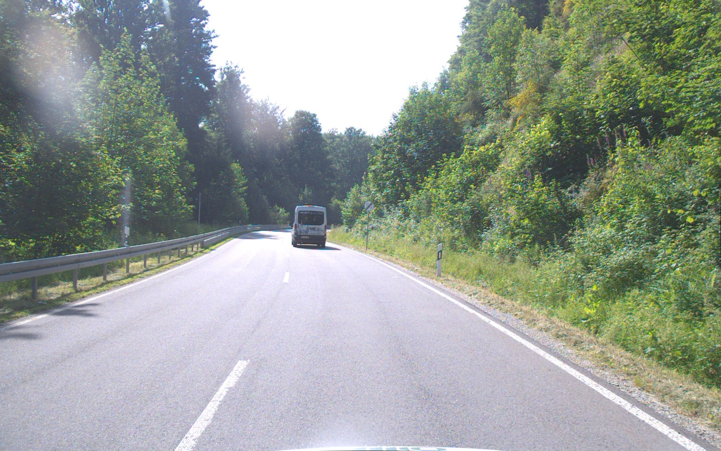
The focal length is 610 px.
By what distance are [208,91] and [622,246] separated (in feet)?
239

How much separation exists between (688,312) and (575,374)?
3110mm

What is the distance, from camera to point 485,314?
10.5 m

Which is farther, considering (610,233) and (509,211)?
(509,211)

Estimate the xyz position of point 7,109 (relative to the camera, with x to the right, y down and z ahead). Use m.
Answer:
(-14.27, -4.23, 24.09)

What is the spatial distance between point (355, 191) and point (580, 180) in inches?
1786

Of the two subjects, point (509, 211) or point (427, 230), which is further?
point (427, 230)

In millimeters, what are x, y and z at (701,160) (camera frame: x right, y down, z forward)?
(7593, -1329, 13742)

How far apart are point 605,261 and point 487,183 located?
15062mm

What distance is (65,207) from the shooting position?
20692 millimetres

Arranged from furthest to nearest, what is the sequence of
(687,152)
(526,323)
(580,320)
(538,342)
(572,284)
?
(687,152)
(572,284)
(580,320)
(526,323)
(538,342)

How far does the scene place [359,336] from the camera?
831 cm

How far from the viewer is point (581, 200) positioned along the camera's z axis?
64.4 feet

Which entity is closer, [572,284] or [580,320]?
[580,320]

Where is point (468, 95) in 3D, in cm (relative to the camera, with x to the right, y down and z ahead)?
(814, -957, 4835)

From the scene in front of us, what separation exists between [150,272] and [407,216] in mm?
26008

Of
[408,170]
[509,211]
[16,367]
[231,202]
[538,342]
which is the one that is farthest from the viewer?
[231,202]

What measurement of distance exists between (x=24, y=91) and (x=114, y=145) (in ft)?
47.8

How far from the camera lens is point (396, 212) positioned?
143ft

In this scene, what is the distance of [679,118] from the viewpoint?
15.6 m

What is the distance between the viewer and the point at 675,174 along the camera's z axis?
13.0 metres

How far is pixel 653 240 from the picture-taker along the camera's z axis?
1345 cm

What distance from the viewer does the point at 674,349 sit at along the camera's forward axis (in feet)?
27.3
